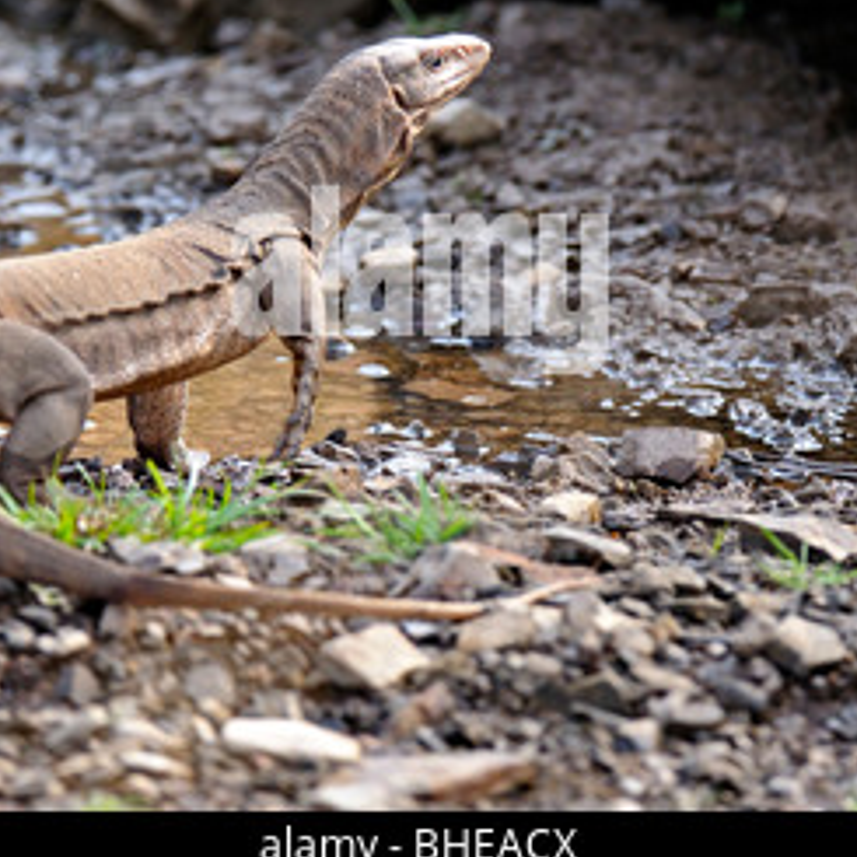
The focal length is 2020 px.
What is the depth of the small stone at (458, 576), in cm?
507.4
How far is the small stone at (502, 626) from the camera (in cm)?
483.6
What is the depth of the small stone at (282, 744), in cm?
444.1
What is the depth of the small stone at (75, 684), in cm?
462.9
